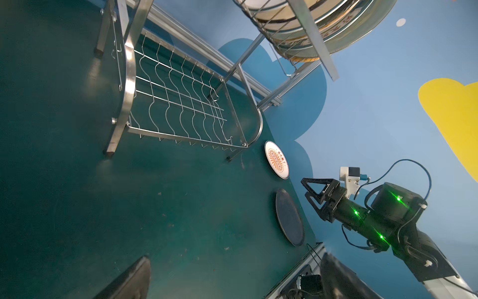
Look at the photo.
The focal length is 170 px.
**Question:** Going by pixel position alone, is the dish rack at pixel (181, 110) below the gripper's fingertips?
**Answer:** No.

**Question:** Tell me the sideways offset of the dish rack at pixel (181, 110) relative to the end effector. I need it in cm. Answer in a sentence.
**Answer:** Measured sideways from the fingers, the position of the dish rack at pixel (181, 110) is 14.3 cm left.

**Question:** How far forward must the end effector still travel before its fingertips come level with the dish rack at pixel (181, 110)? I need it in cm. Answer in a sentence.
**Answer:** Looking down the gripper's axis, the fingertips are behind the dish rack at pixel (181, 110) by 38.8 cm.

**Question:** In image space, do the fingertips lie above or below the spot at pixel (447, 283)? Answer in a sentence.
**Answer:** In the shot, the fingertips are above the spot at pixel (447, 283).

